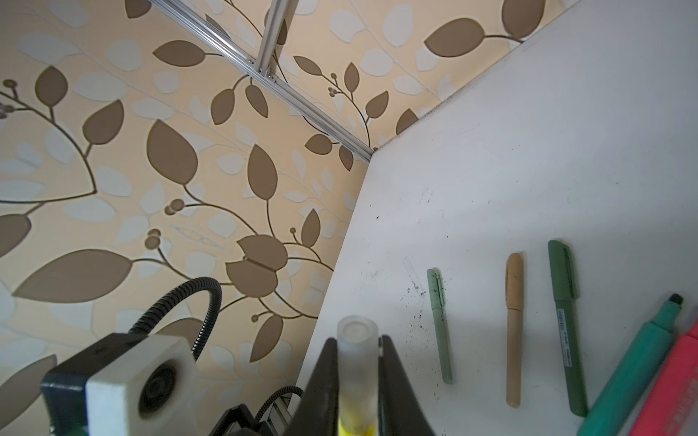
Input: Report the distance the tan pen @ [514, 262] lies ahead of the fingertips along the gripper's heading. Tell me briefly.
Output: 160 mm along the approach axis.
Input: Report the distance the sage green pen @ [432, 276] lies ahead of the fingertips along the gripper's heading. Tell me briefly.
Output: 221 mm along the approach axis.
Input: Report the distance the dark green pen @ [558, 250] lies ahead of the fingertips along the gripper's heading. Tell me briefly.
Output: 143 mm along the approach axis.
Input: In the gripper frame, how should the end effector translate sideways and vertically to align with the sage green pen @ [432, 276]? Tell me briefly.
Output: Move the gripper 112 mm right and 149 mm down.
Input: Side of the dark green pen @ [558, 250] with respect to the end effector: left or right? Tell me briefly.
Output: Confirmed: right.
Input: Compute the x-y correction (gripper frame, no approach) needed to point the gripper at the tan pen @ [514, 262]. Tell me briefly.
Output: Shift 177 mm right and 79 mm down.
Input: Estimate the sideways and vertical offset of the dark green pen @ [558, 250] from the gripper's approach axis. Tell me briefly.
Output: Go 202 mm right and 52 mm down.
